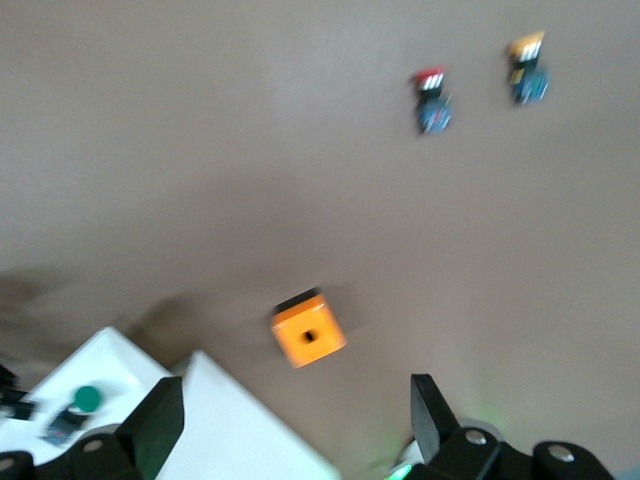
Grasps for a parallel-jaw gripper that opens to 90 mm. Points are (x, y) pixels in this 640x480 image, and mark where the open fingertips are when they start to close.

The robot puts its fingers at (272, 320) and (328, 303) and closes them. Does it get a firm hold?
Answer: Yes

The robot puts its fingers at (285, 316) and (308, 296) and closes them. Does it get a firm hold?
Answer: No

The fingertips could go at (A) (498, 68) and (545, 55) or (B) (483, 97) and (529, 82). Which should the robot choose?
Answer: A

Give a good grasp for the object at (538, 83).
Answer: [[523, 38], [527, 107]]

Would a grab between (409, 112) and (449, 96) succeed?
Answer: Yes

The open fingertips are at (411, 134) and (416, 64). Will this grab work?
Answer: No

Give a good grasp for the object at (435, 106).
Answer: [[410, 105], [448, 97]]

